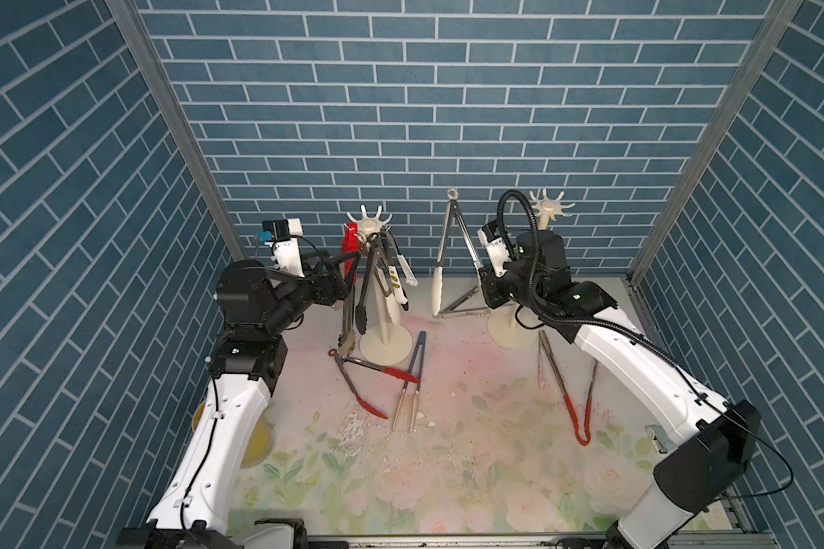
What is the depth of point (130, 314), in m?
0.762
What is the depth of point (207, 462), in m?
0.433
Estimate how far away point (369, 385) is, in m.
0.995
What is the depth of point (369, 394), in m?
0.984
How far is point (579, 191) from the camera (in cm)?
105.3
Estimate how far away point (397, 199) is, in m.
1.062
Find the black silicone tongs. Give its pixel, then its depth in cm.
(380, 246), 75.8 cm
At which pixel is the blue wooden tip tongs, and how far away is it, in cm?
(422, 335), 108.4 cm
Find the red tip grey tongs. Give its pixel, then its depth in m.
(401, 375), 1.004 m
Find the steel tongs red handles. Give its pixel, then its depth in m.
(585, 440), 0.905 m
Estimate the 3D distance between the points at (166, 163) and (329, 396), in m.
0.633
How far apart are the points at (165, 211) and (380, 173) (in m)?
0.484
